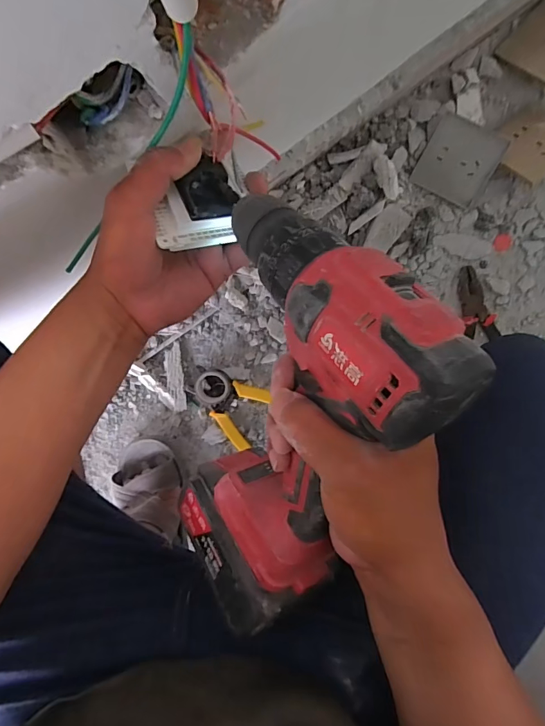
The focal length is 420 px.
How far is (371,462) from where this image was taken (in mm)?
193

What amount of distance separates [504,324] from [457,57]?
33.3cm

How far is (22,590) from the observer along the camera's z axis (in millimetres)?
288

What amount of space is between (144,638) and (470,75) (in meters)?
0.671

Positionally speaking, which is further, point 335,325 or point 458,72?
point 458,72

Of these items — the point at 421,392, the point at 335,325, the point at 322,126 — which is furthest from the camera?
the point at 322,126

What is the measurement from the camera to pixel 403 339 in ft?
0.536

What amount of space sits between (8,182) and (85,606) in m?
0.286

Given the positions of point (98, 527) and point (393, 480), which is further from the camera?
point (98, 527)

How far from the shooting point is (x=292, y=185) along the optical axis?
530mm

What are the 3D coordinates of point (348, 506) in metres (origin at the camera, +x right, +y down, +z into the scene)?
(0.035, 0.067, 0.198)

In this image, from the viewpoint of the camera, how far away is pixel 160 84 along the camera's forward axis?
250 mm

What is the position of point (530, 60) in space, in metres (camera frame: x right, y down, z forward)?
(0.299, -0.351, 0.488)

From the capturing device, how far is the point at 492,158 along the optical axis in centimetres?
50.2

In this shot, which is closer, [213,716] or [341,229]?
[213,716]

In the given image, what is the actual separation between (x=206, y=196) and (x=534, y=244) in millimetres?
475

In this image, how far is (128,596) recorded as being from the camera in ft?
1.008

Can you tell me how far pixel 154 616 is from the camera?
306 millimetres

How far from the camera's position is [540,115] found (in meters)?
0.510

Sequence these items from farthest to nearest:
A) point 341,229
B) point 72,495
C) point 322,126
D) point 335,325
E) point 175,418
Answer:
1. point 175,418
2. point 341,229
3. point 322,126
4. point 72,495
5. point 335,325

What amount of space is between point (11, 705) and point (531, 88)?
79.4 centimetres

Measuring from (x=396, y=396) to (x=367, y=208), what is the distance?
0.434 m

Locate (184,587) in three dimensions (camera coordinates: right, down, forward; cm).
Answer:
(-6.5, 16.6, 31.0)
